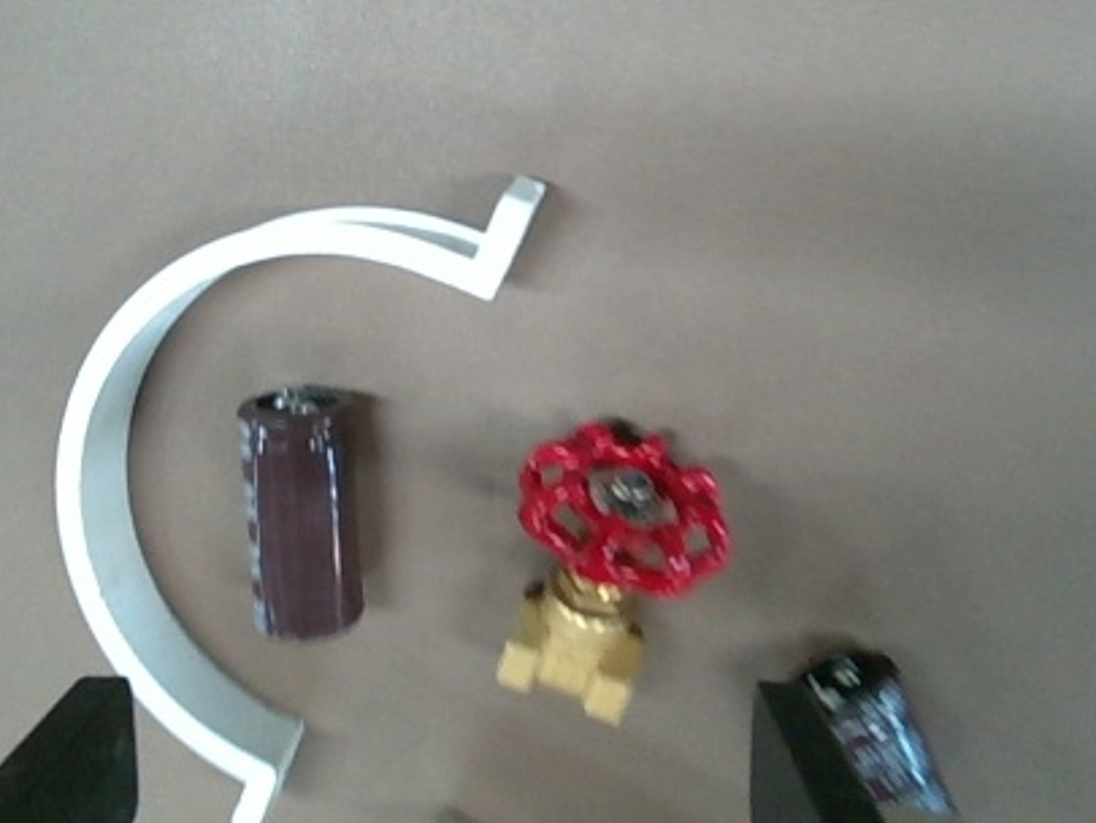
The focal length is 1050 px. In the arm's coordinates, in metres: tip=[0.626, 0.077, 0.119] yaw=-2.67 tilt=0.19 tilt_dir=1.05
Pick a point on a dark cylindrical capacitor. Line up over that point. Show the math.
Dark cylindrical capacitor: at (299, 513)
Spot straight below the gripper: (518, 547)
Gap right in the picture ≈ -0.058 m
Gap up in the picture ≈ 0.000 m
Picture right, in the arm's axes = (cos(yaw), sin(yaw)) = (cos(-2.67), sin(-2.67)) = (-0.891, -0.454)
Picture up, in the arm's axes = (-sin(yaw), cos(yaw)) = (0.454, -0.891)
Move = gap right × picture right + gap up × picture up = -0.058 × (-0.891, -0.454) + 0.000 × (0.454, -0.891) = (0.052, 0.026) m
New position = tip + move = (0.626, 0.077) + (0.052, 0.026) = (0.678, 0.103) m
Length of the move = √(0.052² + 0.026²) = 0.058 m
Lined up before moving (within 0.02 m)? 0.058 ≥ 0.02, so no
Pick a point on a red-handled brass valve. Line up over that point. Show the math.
Red-handled brass valve: at (623, 513)
Spot straight below the gripper: (518, 547)
Gap right in the picture ≈ 0.024 m
Gap up in the picture ≈ 0.007 m
Picture right, in the arm's axes = (cos(yaw), sin(yaw)) = (cos(-2.67), sin(-2.67)) = (-0.891, -0.454)
Picture up, in the arm's axes = (-sin(yaw), cos(yaw)) = (0.454, -0.891)
Move = gap right × picture right + gap up × picture up = 0.024 × (-0.891, -0.454) + 0.007 × (0.454, -0.891) = (-0.018, -0.017) m
New position = tip + move = (0.626, 0.077) + (-0.018, -0.017) = (0.608, 0.060) m
Length of the move = √((-0.018)² + (-0.017)²) = 0.025 m
Lined up before moving (within 0.02 m)? 0.025 ≥ 0.02, so no
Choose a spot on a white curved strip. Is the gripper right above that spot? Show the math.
White curved strip: at (98, 491)
Spot straight below the gripper: (518, 547)
Gap right in the picture ≈ -0.122 m
Gap up in the picture ≈ -0.002 m
Picture right, in the arm's axes = (cos(yaw), sin(yaw)) = (cos(-2.67), sin(-2.67)) = (-0.891, -0.454)
Picture up, in the arm's axes = (-sin(yaw), cos(yaw)) = (0.454, -0.891)
Move = gap right × picture right + gap up × picture up = -0.122 × (-0.891, -0.454) + (-0.002) × (0.454, -0.891) = (0.108, 0.057) m
New position = tip + move = (0.626, 0.077) + (0.108, 0.057) = (0.734, 0.134) m
Length of the move = √(0.108² + 0.057²) = 0.122 m
Lined up (within 0.02 m)? 0.122 ≥ 0.02, so no
